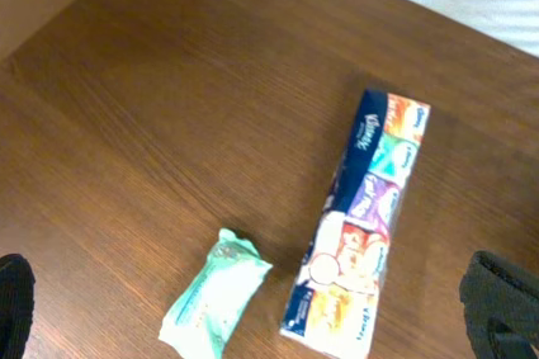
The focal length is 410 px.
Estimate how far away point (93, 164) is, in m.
0.488
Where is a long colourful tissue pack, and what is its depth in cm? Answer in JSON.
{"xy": [331, 308], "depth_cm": 34.9}
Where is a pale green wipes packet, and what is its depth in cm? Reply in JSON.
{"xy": [202, 319], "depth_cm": 37.2}
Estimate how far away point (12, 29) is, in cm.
56.5
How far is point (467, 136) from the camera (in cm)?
48.8
